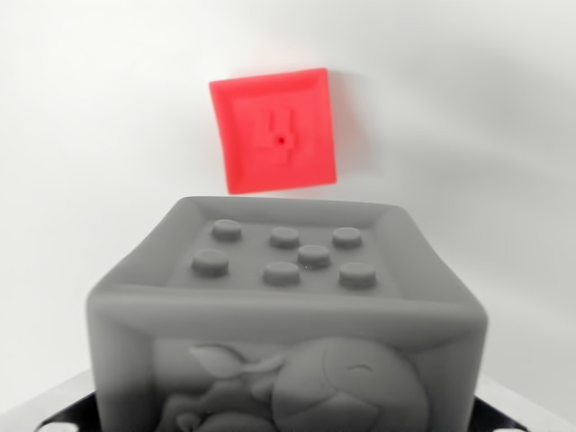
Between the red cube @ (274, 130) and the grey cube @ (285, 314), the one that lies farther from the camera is the red cube.
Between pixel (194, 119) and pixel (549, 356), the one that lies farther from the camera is pixel (549, 356).
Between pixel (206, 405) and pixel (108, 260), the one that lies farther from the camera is pixel (108, 260).
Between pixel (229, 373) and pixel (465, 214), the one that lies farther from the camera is pixel (465, 214).
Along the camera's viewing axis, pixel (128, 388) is 74 millimeters out.
